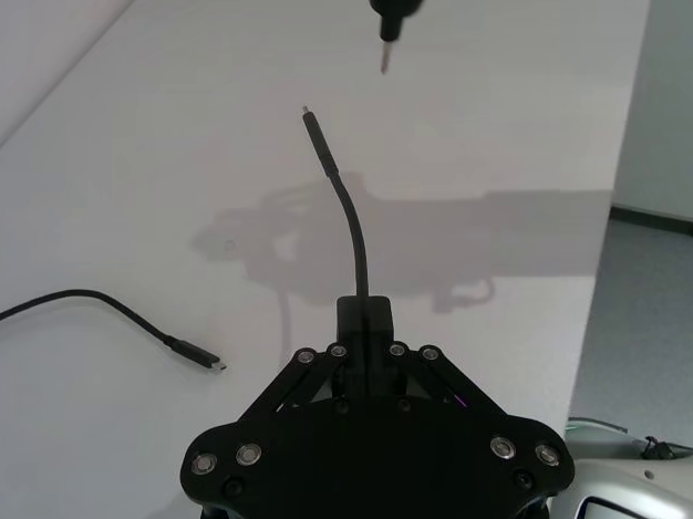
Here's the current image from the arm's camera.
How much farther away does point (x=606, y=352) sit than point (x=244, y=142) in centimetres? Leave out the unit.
88.7
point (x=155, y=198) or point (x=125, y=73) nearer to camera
point (x=155, y=198)
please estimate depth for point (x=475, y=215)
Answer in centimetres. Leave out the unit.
30.8
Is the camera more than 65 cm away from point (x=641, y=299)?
Yes
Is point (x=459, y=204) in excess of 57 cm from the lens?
No
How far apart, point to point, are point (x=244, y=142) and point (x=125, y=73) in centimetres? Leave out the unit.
16.3
